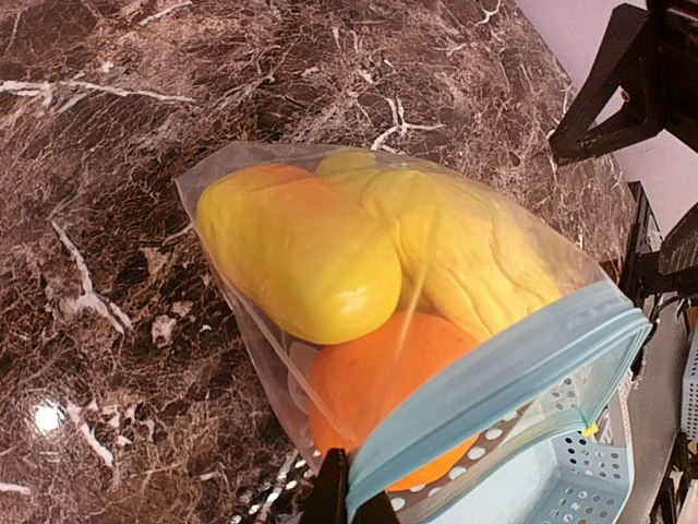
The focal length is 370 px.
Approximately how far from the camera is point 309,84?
23.6 cm

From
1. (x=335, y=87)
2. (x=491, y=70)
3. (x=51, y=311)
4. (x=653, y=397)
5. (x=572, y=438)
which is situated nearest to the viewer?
(x=51, y=311)

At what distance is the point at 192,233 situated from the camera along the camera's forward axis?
0.189m

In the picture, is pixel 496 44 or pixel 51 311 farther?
pixel 496 44

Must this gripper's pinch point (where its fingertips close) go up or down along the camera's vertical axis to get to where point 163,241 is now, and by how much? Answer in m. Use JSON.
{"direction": "up", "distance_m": 0.065}

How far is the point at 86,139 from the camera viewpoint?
0.548 feet

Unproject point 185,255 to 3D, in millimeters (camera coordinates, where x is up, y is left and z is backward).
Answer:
(4, 81, -185)

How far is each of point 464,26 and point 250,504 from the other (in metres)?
0.465

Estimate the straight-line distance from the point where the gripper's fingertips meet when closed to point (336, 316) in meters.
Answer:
0.043

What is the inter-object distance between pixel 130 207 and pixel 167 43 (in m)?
0.114

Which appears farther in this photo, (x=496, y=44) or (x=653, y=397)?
(x=653, y=397)

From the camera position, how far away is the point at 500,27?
37.8 cm

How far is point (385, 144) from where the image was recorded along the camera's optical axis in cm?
25.6

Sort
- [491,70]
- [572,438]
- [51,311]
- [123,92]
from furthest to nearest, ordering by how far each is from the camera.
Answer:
1. [491,70]
2. [572,438]
3. [123,92]
4. [51,311]

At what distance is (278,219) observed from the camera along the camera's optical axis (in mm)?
121

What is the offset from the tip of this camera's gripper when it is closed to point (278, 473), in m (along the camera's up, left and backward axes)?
(-0.064, 0.037, -0.095)

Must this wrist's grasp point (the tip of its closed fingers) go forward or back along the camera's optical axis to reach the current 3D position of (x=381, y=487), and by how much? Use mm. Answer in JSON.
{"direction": "back", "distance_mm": 24}

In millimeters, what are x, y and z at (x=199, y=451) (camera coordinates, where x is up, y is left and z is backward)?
(-99, 74, -171)

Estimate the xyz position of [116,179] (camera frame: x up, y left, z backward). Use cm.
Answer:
(4.5, 12.0, -17.3)

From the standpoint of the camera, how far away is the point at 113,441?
0.152m

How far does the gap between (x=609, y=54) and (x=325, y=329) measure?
0.154m

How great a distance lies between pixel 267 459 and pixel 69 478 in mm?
112

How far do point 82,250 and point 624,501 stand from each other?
45.3cm

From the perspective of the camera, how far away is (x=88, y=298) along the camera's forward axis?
0.521ft

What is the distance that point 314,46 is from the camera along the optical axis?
0.244m

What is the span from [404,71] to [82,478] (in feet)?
1.170
